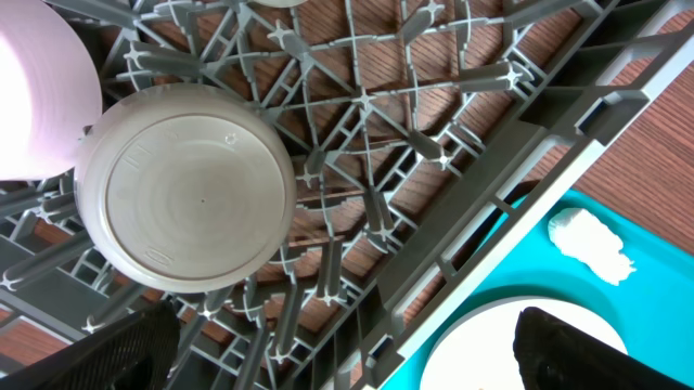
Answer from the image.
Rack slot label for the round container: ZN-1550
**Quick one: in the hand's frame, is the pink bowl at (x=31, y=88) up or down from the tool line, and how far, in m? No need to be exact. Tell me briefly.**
Should be 0.04 metres up.

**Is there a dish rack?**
Yes, a grey one.

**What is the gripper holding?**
Nothing

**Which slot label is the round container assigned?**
The round container is assigned to slot ZN-1550.

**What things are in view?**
Dish rack, upside-down grey round container, pink dish, white round dish, crumpled white item, blue tray, wooden surface

